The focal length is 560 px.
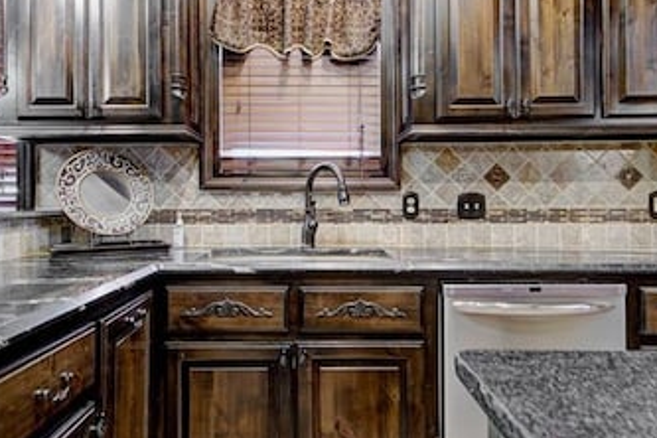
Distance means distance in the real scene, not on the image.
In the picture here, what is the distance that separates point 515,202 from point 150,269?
5.50ft

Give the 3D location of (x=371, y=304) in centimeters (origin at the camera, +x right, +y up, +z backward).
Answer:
(15, -30, -203)

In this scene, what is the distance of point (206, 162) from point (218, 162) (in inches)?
2.3

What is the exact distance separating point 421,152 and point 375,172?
23 cm

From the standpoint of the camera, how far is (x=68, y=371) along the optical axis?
1.24m

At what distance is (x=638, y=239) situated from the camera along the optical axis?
2.67 m

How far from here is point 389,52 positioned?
263 centimetres

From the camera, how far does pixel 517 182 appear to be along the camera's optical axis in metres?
2.67

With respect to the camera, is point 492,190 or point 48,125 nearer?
point 48,125

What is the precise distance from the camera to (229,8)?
259 centimetres

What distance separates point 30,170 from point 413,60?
179 cm

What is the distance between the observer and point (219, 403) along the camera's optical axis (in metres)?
2.01

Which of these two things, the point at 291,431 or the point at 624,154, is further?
the point at 624,154

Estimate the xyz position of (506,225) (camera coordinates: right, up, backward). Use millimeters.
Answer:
(820, -29, -2661)

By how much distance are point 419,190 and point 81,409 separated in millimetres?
1779

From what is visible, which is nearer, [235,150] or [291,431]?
[291,431]

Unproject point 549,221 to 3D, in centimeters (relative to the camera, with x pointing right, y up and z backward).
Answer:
(102, -1, -266)

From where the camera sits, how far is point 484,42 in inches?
90.6

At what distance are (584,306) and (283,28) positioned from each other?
1728mm

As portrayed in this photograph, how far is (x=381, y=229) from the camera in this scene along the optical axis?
2647 mm

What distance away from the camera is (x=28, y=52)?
2.20m
